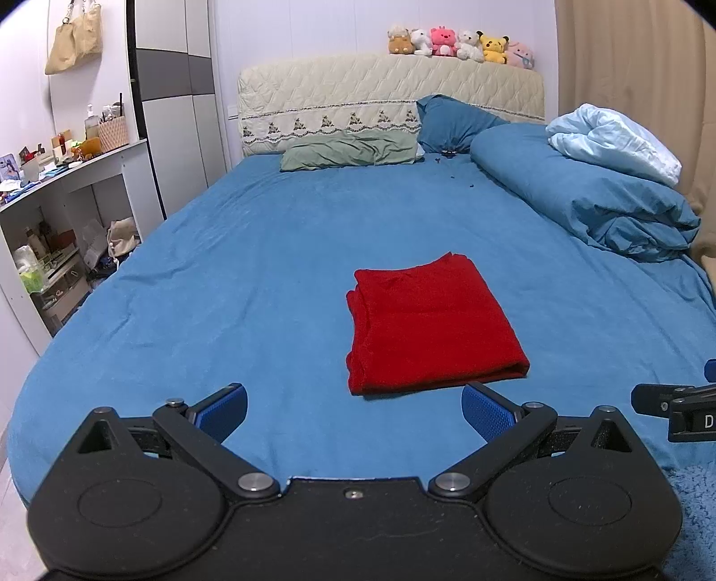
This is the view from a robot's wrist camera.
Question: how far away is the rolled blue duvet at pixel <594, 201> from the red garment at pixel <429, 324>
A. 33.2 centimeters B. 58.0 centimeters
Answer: B.

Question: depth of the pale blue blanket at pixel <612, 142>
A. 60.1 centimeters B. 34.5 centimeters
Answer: A.

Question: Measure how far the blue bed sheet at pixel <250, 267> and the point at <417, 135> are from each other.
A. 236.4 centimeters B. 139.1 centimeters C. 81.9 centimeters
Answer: B.

